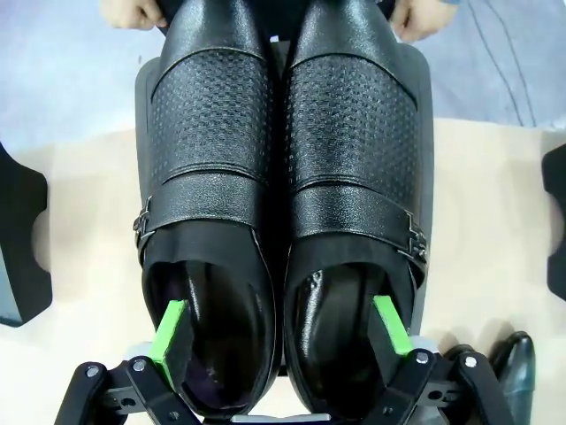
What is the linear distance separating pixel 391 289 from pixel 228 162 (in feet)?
0.32

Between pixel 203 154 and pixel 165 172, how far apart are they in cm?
2.1

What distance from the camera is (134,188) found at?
31.3 centimetres

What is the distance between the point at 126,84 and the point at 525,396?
5.029 feet

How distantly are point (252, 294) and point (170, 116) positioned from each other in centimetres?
10.4

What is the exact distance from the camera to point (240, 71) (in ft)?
0.55

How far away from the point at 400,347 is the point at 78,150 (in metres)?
0.39

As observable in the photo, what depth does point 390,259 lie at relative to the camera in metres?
0.13

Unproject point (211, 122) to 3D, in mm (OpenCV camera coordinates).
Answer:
(-40, -55, 156)

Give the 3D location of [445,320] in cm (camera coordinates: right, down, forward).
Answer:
(16.2, 9.4, 29.5)

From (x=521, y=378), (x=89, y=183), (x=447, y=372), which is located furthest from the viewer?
(x=89, y=183)

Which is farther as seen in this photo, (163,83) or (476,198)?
(476,198)

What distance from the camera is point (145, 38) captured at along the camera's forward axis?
1.14 m

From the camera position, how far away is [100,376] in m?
0.09

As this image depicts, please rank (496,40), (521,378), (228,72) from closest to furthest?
(228,72)
(521,378)
(496,40)

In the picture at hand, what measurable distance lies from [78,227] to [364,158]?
0.33m

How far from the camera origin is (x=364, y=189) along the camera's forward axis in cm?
14.0

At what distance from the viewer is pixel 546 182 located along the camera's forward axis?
0.29m

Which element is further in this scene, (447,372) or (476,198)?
(476,198)

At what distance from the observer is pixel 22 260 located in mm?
270

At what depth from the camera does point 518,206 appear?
11.57 inches

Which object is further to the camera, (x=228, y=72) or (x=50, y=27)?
(x=50, y=27)

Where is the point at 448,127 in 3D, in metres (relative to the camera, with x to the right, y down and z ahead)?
(0.170, -0.108, 0.300)
